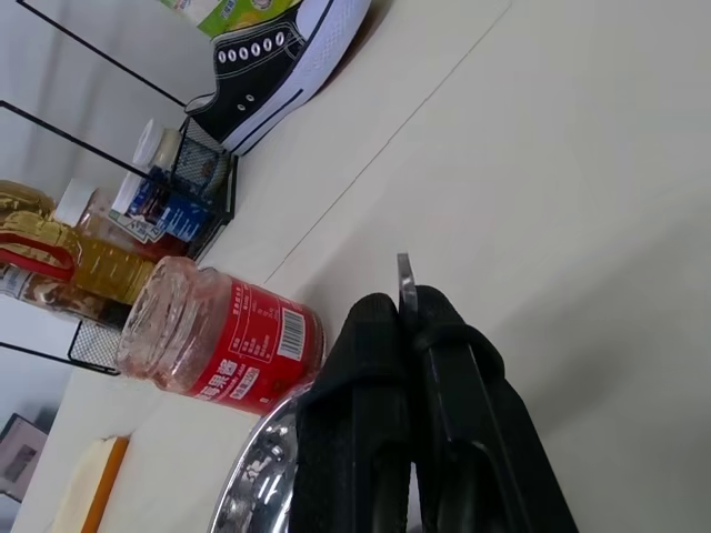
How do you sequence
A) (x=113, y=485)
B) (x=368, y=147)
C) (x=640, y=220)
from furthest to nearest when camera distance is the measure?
(x=113, y=485) > (x=368, y=147) > (x=640, y=220)

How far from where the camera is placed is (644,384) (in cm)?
10.2

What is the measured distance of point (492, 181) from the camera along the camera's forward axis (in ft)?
0.564

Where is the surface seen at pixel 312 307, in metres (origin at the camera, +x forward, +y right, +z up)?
(0.244, -0.021, -0.023)

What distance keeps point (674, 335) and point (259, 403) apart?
0.545 ft

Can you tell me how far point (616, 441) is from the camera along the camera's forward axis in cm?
10.1

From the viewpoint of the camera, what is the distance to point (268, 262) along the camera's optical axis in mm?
326

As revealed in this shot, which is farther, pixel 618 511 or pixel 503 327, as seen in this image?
pixel 503 327

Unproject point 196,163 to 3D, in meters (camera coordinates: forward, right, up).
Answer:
(0.520, -0.184, 0.123)

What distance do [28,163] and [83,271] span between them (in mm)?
234

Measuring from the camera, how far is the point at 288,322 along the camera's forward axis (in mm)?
212

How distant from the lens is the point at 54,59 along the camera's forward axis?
1.817ft

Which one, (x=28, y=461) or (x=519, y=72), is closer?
(x=519, y=72)

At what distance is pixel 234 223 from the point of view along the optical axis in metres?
0.440

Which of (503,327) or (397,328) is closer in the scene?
(397,328)

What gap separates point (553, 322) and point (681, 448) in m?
0.042

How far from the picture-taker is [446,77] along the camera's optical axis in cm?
23.7

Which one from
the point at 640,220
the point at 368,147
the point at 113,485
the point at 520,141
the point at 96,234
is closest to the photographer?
the point at 640,220

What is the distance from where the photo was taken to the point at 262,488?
0.607 feet

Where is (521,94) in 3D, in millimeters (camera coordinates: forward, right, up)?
(181, 71, 71)

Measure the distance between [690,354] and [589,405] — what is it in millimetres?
25

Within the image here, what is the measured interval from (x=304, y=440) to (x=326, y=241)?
20.8 centimetres

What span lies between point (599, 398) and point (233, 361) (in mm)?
142
